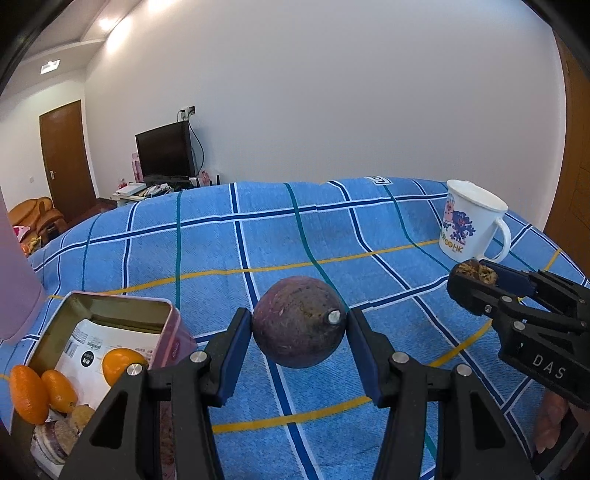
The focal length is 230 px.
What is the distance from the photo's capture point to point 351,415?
119 millimetres

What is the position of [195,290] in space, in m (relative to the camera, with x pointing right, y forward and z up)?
(-0.104, 0.212, -0.037)

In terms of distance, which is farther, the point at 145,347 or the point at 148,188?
the point at 148,188

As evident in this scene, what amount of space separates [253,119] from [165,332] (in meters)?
1.437

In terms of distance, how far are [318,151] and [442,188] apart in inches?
38.32

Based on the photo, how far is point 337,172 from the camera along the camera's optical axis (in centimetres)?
122.0

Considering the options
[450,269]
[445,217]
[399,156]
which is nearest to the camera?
[450,269]

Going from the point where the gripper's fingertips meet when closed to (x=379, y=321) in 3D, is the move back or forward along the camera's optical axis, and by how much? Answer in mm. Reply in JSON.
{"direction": "forward", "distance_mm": 56}

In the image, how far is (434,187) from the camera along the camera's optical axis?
13.81 inches

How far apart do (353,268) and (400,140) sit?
3.457ft

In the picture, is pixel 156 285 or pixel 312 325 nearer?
pixel 312 325

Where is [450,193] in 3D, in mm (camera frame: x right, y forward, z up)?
(202, 242, 80)

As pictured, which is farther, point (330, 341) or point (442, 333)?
point (442, 333)

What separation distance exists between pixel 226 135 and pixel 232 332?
159.2 cm

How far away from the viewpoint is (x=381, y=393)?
0.062 meters

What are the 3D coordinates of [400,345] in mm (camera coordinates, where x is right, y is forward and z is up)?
(85, 163, -75)

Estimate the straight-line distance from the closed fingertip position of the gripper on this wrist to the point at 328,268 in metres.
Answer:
0.125

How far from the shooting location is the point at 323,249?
278 mm

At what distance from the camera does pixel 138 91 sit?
138.0 centimetres

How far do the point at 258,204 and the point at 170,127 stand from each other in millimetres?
1634

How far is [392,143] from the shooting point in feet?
3.303

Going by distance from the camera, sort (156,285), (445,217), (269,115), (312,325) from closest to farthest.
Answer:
(312,325) < (156,285) < (445,217) < (269,115)

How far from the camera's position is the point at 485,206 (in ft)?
0.646

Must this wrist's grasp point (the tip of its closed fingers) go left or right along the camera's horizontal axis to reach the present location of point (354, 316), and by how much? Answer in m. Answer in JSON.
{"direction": "right", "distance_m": 0.028}

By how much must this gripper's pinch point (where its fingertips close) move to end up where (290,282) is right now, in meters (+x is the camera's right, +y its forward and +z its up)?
(-0.003, -0.016, 0.021)

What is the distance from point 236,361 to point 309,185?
27.5cm

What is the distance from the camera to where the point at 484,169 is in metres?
0.831
